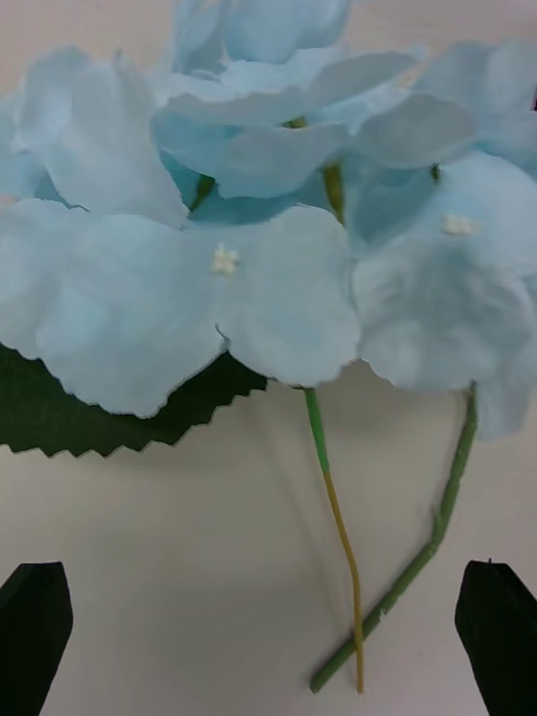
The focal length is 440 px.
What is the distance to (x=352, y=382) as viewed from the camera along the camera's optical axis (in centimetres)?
19.3

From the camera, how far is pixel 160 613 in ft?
0.632

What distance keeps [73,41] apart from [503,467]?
25.8 centimetres

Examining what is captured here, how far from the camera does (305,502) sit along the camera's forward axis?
19.9 centimetres

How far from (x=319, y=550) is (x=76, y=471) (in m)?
0.115

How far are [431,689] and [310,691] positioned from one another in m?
0.072

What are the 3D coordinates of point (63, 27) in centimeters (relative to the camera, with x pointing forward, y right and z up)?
(14.5, -6.8, 11.1)

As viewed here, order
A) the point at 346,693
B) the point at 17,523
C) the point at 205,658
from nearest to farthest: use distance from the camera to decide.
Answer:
1. the point at 17,523
2. the point at 205,658
3. the point at 346,693

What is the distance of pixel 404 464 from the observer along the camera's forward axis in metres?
0.207

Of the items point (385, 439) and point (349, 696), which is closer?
point (385, 439)

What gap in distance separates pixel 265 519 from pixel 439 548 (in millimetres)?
95

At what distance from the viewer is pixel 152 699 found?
0.655 feet

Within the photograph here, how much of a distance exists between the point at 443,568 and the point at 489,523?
34 mm

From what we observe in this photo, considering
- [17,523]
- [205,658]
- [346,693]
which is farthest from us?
[346,693]

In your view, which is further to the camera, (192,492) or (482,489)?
(482,489)

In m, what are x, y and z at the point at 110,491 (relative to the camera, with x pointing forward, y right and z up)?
(0.177, -0.063, -0.054)

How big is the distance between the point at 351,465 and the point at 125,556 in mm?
106

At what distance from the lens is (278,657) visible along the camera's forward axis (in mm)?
211

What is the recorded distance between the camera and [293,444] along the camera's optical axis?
19.2cm

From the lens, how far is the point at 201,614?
198 millimetres

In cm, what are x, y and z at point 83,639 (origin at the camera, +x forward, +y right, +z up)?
(18.7, -7.9, -12.1)

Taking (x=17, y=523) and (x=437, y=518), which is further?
(x=437, y=518)

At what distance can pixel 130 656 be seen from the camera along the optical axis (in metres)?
0.193
